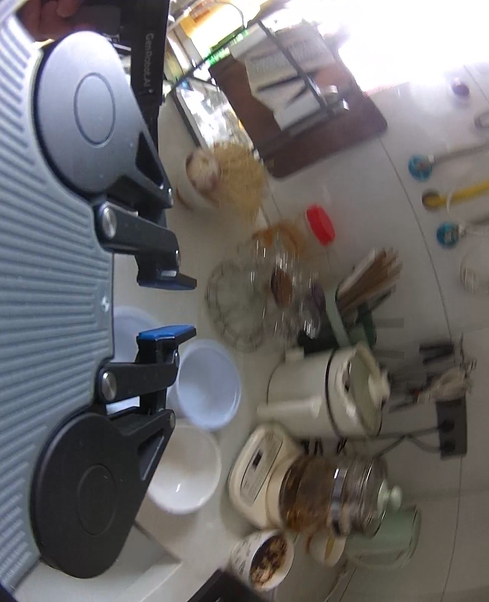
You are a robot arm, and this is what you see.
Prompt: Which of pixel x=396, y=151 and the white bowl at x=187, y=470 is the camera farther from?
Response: Pixel x=396, y=151.

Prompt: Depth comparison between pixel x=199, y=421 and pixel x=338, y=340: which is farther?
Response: Pixel x=338, y=340.

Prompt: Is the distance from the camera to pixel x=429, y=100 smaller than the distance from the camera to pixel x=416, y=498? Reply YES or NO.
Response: YES.

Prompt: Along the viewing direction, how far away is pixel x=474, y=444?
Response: About 54.7 centimetres.

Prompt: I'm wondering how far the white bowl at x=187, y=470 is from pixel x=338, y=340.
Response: About 39.1 centimetres.

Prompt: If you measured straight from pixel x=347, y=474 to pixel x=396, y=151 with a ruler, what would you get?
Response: About 62.6 centimetres.

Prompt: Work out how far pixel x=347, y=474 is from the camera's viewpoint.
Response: About 34.4 centimetres.

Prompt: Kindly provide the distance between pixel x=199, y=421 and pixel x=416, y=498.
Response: About 91.7 centimetres.

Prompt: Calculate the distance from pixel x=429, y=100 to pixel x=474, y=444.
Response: About 90.9 centimetres.

